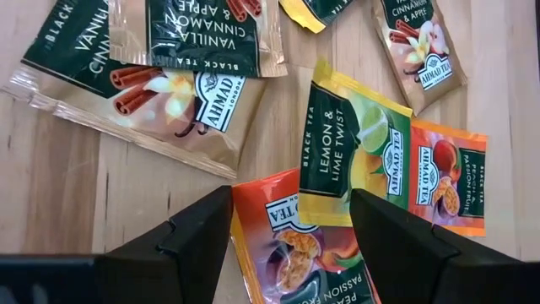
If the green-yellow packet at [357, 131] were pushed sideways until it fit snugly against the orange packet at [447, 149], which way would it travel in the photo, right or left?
Right
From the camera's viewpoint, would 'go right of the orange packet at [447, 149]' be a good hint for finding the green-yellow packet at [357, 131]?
No
